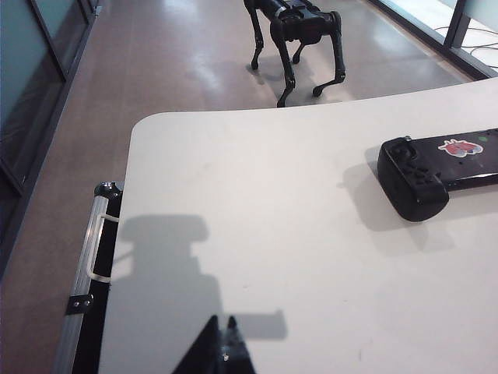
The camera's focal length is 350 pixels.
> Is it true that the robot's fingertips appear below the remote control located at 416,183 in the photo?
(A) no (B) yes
(B)
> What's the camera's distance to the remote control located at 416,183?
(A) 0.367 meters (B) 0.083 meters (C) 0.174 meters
(A)
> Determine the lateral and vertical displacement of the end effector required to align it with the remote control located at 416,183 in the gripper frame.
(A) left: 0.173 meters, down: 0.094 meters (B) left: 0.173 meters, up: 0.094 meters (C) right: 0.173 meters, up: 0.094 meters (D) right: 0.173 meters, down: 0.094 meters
(D)
